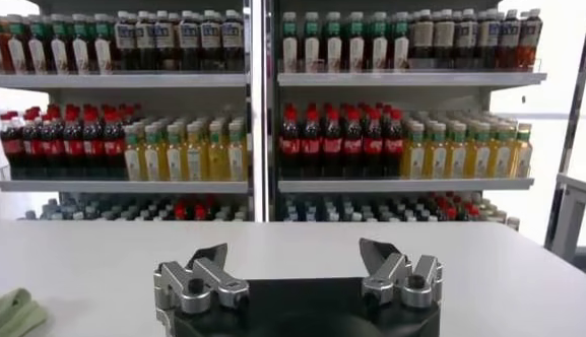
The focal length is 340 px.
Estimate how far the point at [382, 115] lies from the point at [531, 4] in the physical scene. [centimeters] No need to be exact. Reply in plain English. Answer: Between the point at [531, 4] and the point at [382, 115], the distance is 96 cm.
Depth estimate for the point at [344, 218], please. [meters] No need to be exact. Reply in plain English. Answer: In camera coordinates, the point at [344, 218] has a depth of 1.24 m.
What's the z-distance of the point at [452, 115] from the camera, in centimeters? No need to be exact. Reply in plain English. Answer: The camera is separated from the point at [452, 115] by 137 cm.
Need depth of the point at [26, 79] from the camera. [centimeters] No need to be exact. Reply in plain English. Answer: Measured from the camera, the point at [26, 79] is 111 cm away.
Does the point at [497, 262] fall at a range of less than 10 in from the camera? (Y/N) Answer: N
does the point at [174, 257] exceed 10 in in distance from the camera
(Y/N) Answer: Y
